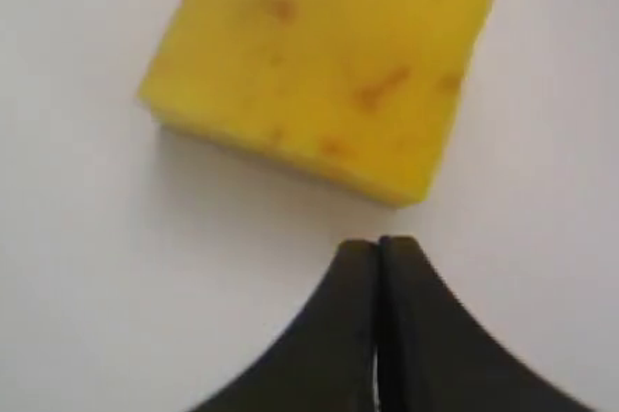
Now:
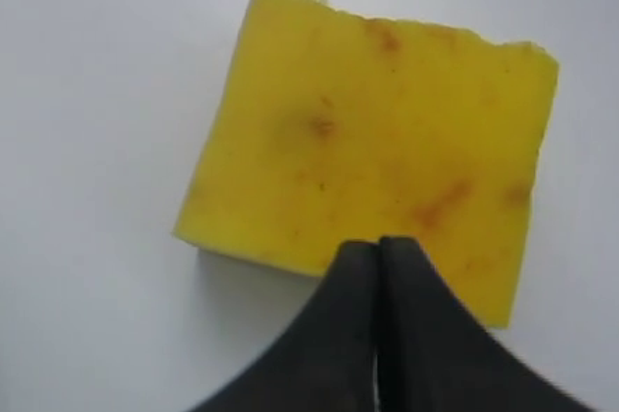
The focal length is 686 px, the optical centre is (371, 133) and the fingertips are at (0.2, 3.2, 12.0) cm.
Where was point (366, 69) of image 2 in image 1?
out of view
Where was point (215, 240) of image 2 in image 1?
[176, 106]
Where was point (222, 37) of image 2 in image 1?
out of view
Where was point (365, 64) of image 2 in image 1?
out of view
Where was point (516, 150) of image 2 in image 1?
[454, 42]
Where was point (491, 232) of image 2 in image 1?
[423, 115]
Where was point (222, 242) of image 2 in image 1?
[183, 107]
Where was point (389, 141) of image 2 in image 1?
[342, 26]
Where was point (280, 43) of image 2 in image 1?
out of view
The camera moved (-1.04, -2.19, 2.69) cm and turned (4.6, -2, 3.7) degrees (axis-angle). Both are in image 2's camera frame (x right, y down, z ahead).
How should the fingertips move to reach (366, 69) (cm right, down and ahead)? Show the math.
In image 1: out of view, so can't triangulate
Depth: about 24.8 cm
Right of the camera = (x - centre x) * depth / focal length = (366 - 371) * 24.8 / 686 = -0.2 cm
Down from the camera = (y - centre y) * depth / focal length = (69 - 133) * 24.8 / 686 = -2.3 cm
From the fingertips = (right, down, depth) - fingertips = (-0.2, -2.3, 24.8) - (0.2, 3.2, 12.0) = (-0.4, -5.5, 12.8) cm
Between the fingers? no
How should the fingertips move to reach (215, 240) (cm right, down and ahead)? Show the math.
In image 1: (176, 106)
Lens distortion: small
With the camera's turn undone = (176, 106) rotated by (-4.6, 2, -3.7) degrees = (202, 173)
Shift in y = 173 - 240 = -67 px
Pixels from centre = 173 - 133 = 40 px
Depth = (focal length * move down - pixels from centre * move ahead) / shift = (686 * (-2.19) - 40 * 2.69) / (-67) = (-1502.34 - 107.6) / (-67) = -1609.94 / (-67) = 24.0 cm
Right of the camera = (x - centre x) * depth / focal length = (215 - 371) * 24.0 / 686 = -5.5 cm
Down from the camera = (y - centre y) * depth / focal length = (240 - 133) * 24.0 / 686 = 3.7 cm
From the fingertips = (right, down, depth) - fingertips = (-5.5, 3.7, 24.0) - (0.2, 3.2, 12.0) = (-5.7, 0.5, 12.0) cm
Between the fingers? no
